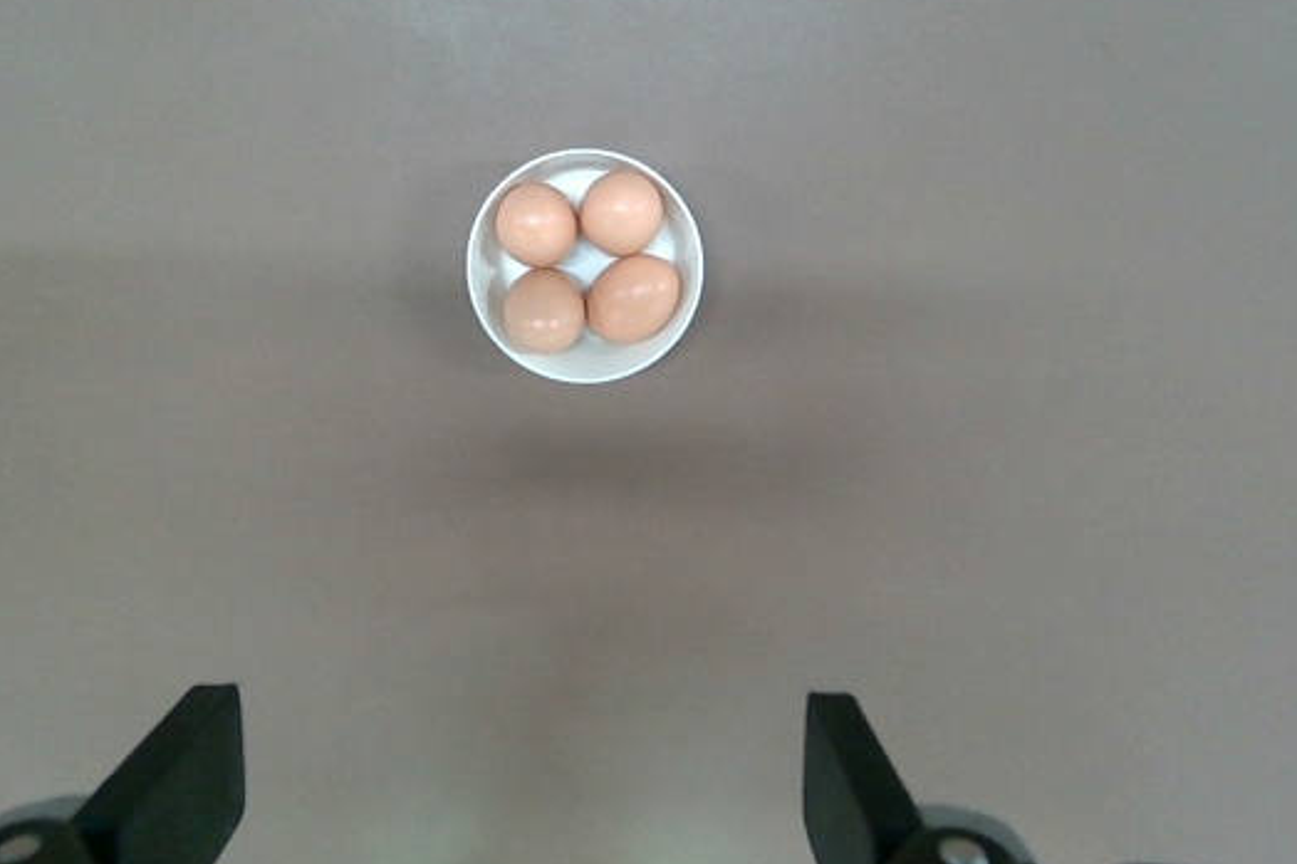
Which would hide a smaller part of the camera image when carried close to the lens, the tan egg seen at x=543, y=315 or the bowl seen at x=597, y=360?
the tan egg
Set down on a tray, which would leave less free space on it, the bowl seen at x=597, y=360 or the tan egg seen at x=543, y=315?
the bowl
